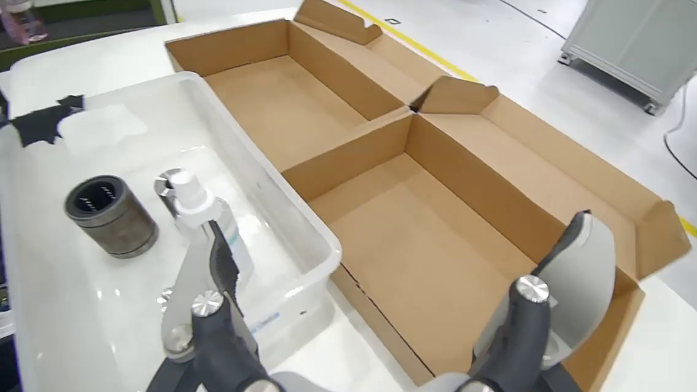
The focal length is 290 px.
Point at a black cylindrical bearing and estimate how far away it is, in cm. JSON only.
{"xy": [112, 218], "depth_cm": 24.6}
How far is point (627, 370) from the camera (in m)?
0.29
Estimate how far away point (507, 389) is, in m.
0.06
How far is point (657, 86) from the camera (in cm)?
196.8
